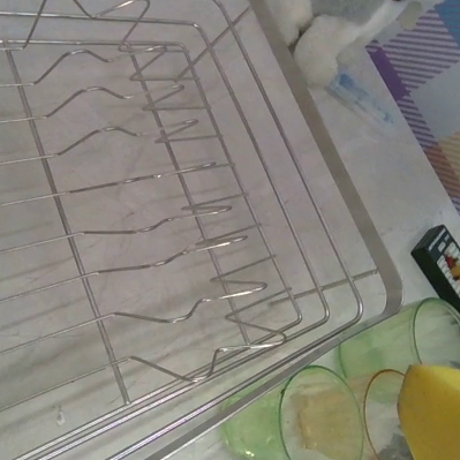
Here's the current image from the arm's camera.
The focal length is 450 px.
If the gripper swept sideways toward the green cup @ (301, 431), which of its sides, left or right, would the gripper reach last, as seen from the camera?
Right.
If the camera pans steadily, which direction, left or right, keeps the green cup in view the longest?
Right.
